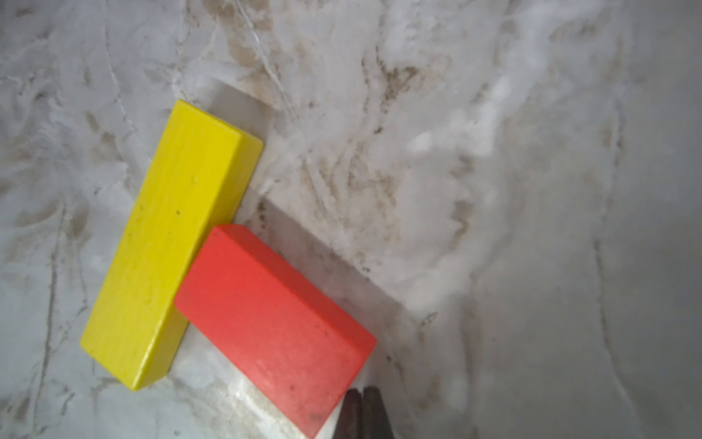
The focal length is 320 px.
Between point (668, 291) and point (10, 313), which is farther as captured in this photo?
point (10, 313)

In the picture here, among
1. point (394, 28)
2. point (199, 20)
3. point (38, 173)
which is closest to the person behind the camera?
point (394, 28)

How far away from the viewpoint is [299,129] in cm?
11.2

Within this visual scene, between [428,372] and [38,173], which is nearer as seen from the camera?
[428,372]

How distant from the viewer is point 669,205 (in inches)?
3.21

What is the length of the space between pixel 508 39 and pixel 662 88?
42mm

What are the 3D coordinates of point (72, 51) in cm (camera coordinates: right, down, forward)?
(-12.0, -6.7, 14.4)

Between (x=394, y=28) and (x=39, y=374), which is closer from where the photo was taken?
(x=394, y=28)

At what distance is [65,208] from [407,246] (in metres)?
0.145

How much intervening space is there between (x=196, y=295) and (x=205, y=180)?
0.112 feet

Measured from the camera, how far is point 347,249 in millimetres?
106

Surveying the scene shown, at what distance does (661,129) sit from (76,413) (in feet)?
0.731

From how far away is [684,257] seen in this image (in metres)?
0.080

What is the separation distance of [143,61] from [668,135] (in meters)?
0.179

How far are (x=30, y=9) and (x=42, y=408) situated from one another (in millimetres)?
165

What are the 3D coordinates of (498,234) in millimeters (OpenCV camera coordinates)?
(43, 4, 93)

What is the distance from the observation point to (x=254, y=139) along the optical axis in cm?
10.9

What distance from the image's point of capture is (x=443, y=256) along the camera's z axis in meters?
0.097

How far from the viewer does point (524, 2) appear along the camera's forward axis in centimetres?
9.4

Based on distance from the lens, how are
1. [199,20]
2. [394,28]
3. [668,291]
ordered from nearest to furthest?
[668,291] → [394,28] → [199,20]

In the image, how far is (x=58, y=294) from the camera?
14.0 centimetres

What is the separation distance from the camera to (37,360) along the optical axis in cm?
14.2

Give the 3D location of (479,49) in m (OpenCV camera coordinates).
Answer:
(0.039, -0.048, 0.097)
